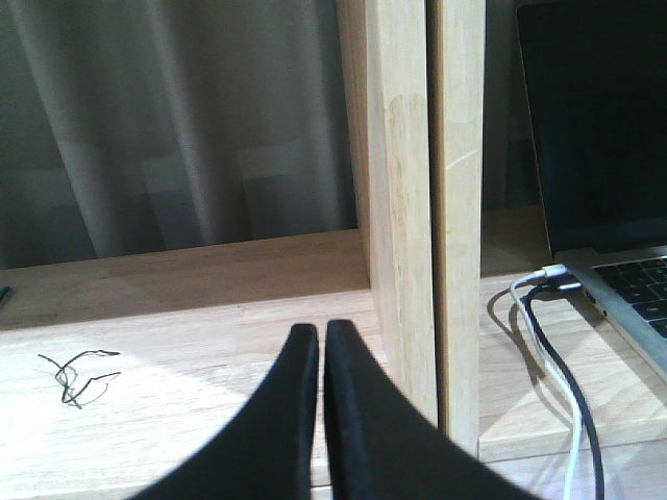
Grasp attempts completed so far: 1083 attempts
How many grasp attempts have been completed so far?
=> So far, 1083 grasp attempts have been completed.
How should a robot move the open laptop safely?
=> Unplug its cables first, then support it from beneath its base rather than pulling on the screen.
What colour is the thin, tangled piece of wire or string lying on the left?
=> Black
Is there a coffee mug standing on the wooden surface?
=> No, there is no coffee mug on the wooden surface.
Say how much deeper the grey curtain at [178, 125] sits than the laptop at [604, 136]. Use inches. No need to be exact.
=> 5
